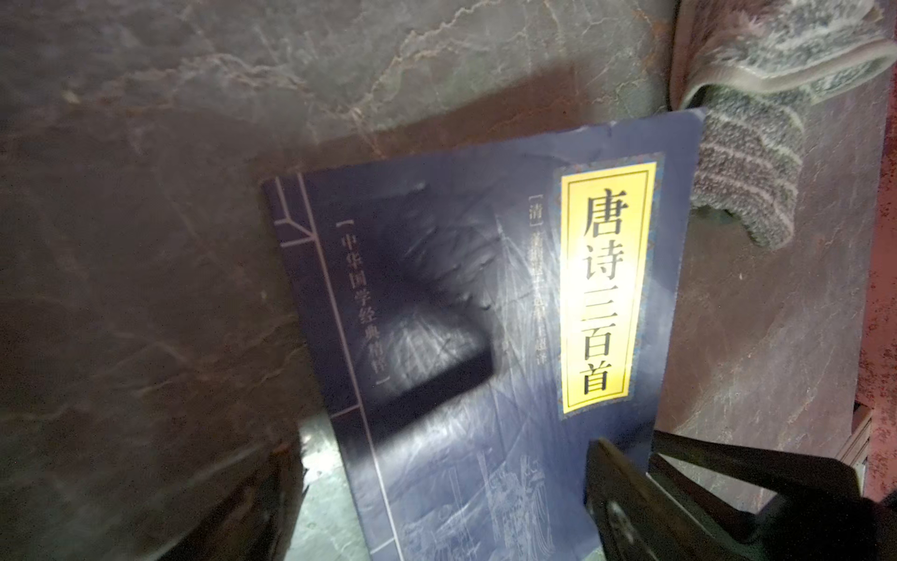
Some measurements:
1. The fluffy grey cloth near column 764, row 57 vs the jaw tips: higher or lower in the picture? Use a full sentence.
The fluffy grey cloth near column 764, row 57 is higher in the picture.
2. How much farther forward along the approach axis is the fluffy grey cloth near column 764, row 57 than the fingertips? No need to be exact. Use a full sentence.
Looking down the gripper's axis, the fingertips are behind the fluffy grey cloth near column 764, row 57 by 9 cm.
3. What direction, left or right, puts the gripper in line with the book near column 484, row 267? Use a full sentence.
The side of the gripper that the book near column 484, row 267 is on is the right.
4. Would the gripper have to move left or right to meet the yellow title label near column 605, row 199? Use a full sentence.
The lateral correction needed for the yellow title label near column 605, row 199 is to the right.
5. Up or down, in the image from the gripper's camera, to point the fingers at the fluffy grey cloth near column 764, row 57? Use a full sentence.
Per the wrist feed, pointing the jaws at the fluffy grey cloth near column 764, row 57 needs a move up.
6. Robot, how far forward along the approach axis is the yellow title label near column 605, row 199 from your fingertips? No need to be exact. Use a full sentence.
Counting only the direction the gripper points, the yellow title label near column 605, row 199 is ahead of the jaw tips by 4 cm.
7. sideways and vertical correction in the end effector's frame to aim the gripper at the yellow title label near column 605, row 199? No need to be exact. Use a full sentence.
The sideways and vertical offset from the gripper's axis to the yellow title label near column 605, row 199 is 5 cm to the right and 6 cm up.
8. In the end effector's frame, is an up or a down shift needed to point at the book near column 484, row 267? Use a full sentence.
In the tool frame, pointing straight at the book near column 484, row 267 requires the gripper to move up.
